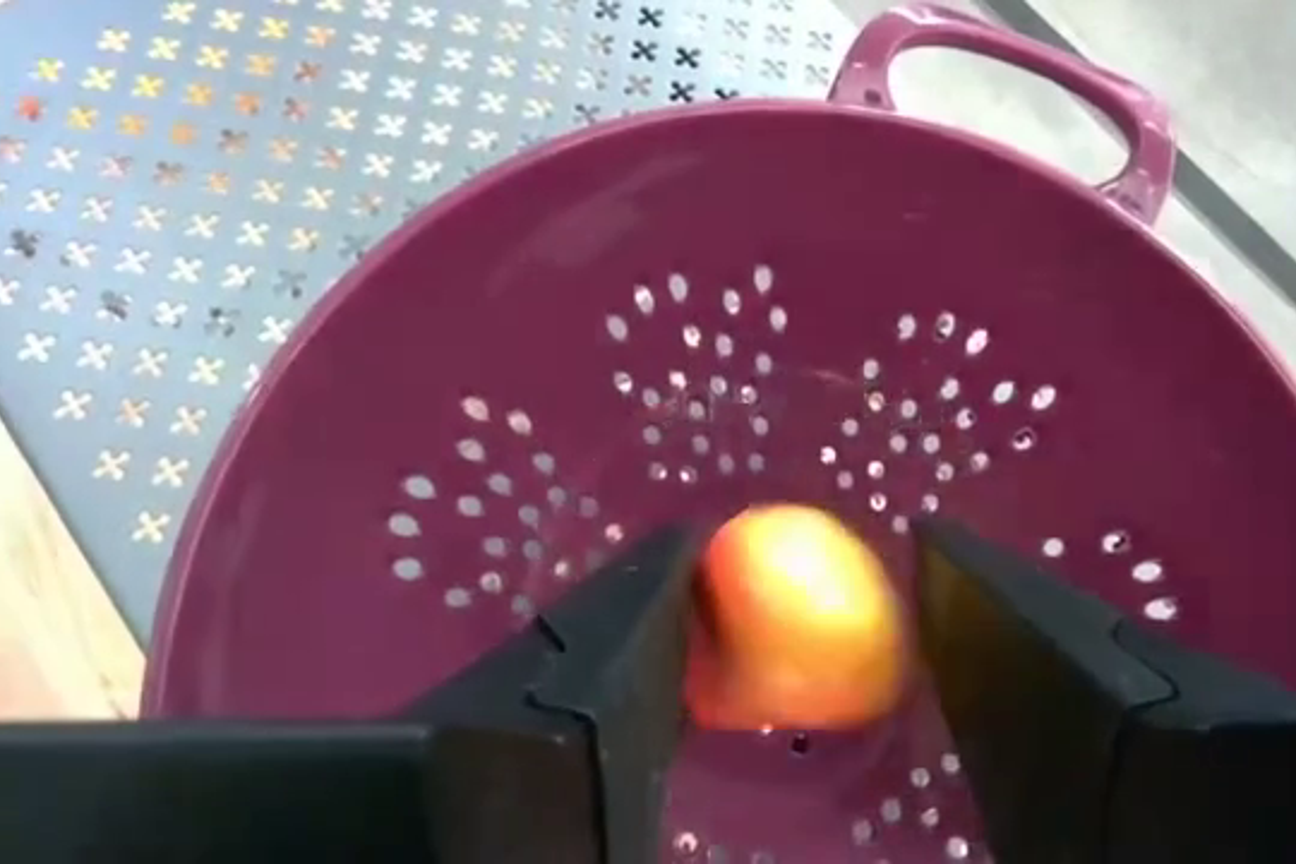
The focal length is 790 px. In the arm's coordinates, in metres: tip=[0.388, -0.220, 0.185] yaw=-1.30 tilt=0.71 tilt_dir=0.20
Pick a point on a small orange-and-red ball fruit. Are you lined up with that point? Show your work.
Small orange-and-red ball fruit: at (800, 639)
Spot straight below the gripper: (821, 561)
Error right in the image: about -0.004 m
Error up in the image: about -0.012 m
Image right, in the arm's axes = (cos(yaw), sin(yaw)) = (cos(-1.30), sin(-1.30)) = (0.267, -0.964)
Image up, in the arm's axes = (-sin(yaw), cos(yaw)) = (0.964, 0.267)
Move = error right * image right + error up * image up = -0.004 * (0.267, -0.964) + (-0.012) * (0.964, 0.267) = (-0.013, 0.001) m
Goal = tip + move = (0.388, -0.220) + (-0.013, 0.001) = (0.375, -0.219) m
Length of the move = sqrt((-0.013)^2 + 0.001^2) = 0.013 m
Lined up (within 0.02 m)? 0.013 < 0.02, so yes
